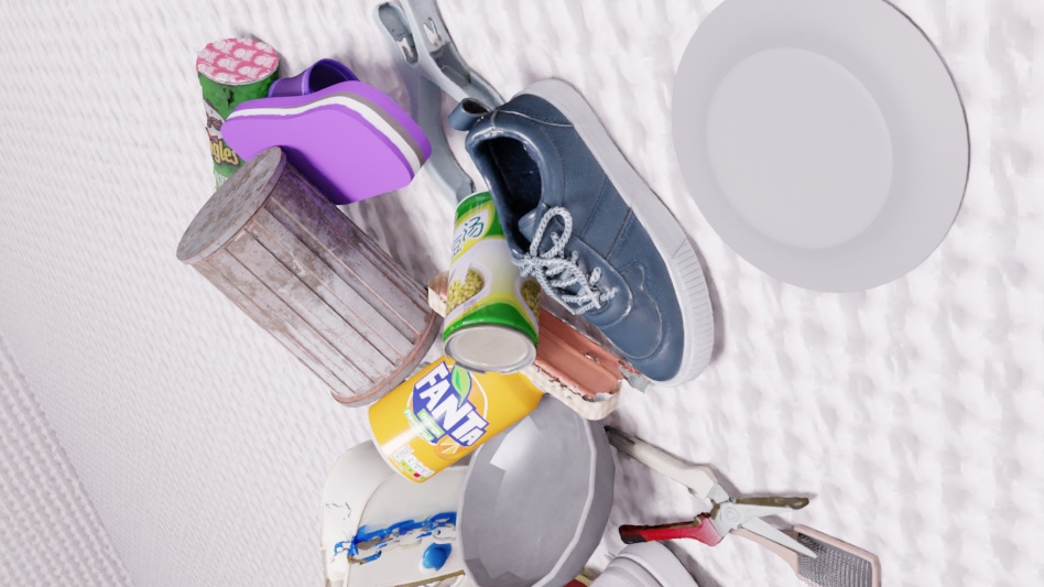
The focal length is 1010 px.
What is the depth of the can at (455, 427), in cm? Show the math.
Edge pixels: (388, 465), (523, 374)
Physical size across the line of sight ≈ 13.5 cm
Apparent size = sqrt((523 - 388)^2 + (465 - 374)^2) = 163 px
Distance from the camera = focal length * physical size / apparent size = 1010 * 13.5 / 163 = 83.7 cm
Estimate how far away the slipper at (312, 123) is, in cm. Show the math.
Edge pixels: (270, 88), (409, 184)
Physical size across the line of sight ≈ 13.5 cm
Apparent size = sqrt((409 - 270)^2 + (184 - 88)^2) = 169 px
Distance from the camera = focal length * physical size / apparent size = 1010 * 13.5 / 169 = 80.7 cm
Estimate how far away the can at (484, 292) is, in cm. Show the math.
Edge pixels: (488, 191), (471, 370)
Physical size across the line of sight ≈ 12.9 cm
Apparent size = sqrt((488 - 471)^2 + (370 - 191)^2) = 180 px
Distance from the camera = focal length * physical size / apparent size = 1010 * 12.9 / 180 = 72.4 cm
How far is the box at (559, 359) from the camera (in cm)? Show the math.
Edge pixels: (436, 274), (618, 404)
Physical size across the line of sight ≈ 17.0 cm
Apparent size = sqrt((618 - 436)^2 + (404 - 274)^2) = 224 px
Distance from the camera = focal length * physical size / apparent size = 1010 * 17.0 / 224 = 76.7 cm
